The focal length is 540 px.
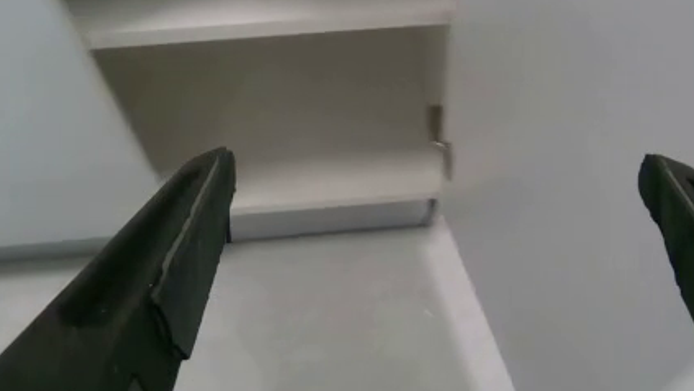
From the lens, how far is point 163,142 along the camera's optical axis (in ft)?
2.581

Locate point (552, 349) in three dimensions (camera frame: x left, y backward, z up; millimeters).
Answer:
(-186, -475, -139)

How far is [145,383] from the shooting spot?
85 mm

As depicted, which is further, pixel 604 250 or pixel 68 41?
pixel 68 41

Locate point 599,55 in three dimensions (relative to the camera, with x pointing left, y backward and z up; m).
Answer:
(-0.147, -0.298, 0.082)

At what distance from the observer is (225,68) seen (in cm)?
88.3

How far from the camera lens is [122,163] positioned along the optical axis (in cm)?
70.6

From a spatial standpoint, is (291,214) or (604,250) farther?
(291,214)

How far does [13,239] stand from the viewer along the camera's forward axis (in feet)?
2.736

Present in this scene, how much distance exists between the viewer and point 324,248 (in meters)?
0.808

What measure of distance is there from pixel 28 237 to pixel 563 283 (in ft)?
2.488

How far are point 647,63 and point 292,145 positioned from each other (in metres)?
0.581

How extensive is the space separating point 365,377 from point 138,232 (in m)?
0.645

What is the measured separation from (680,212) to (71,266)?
0.890 m

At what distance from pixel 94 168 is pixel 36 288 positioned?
0.252 m

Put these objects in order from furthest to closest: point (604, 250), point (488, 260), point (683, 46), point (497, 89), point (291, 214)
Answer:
point (291, 214) > point (488, 260) > point (497, 89) > point (604, 250) > point (683, 46)

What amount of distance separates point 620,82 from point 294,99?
0.610m

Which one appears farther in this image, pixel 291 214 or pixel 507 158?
pixel 291 214

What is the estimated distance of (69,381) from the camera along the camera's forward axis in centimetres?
7.1

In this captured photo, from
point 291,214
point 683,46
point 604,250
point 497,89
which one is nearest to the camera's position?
point 683,46

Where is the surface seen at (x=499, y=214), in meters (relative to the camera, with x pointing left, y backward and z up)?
(-0.154, -0.531, -0.019)

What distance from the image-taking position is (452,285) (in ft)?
2.455

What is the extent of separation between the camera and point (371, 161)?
30.15 inches
